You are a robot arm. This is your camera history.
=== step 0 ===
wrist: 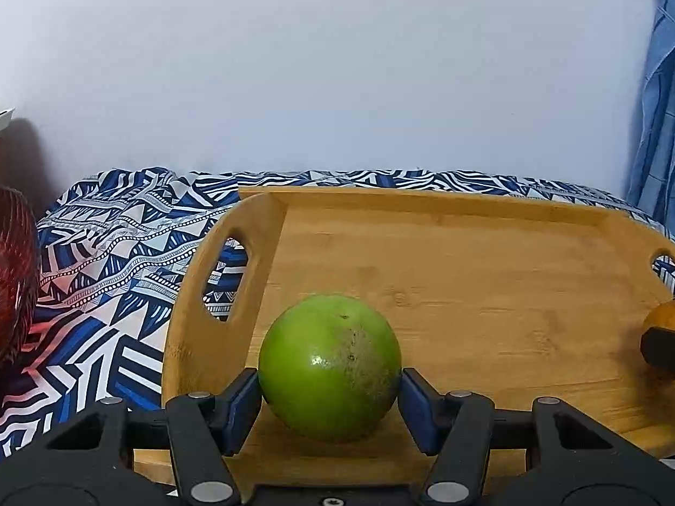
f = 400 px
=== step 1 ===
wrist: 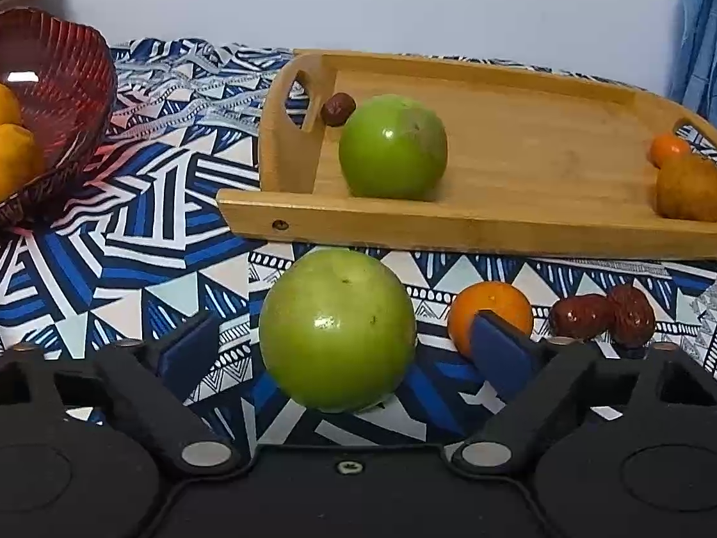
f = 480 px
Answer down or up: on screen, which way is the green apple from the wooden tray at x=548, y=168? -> down
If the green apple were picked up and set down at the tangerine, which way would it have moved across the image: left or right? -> right
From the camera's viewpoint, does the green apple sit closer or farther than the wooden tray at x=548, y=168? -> closer
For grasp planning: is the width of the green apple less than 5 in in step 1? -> yes
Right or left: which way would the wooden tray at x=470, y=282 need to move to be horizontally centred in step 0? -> left
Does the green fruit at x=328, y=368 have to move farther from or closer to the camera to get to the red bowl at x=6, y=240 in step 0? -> farther
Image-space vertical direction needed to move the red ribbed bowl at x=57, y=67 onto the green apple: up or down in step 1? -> down
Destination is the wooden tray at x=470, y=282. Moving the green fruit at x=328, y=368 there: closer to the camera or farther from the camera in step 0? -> farther
